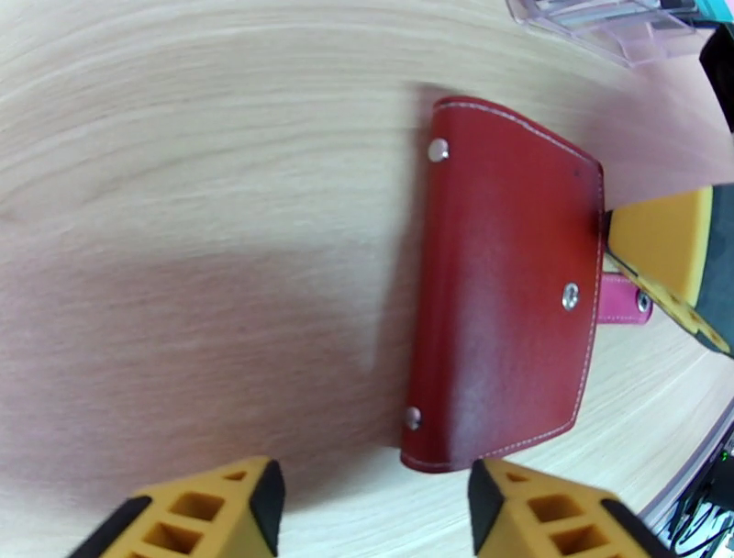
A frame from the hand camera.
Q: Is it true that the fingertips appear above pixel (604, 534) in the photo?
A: yes
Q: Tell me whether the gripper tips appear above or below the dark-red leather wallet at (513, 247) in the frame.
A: below
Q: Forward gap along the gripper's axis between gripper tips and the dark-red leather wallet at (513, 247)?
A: ~4.0 centimeters
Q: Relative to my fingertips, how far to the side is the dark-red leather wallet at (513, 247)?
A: right 3.9 centimeters
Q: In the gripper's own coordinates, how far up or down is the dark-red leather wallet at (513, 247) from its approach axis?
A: up 4.6 centimeters
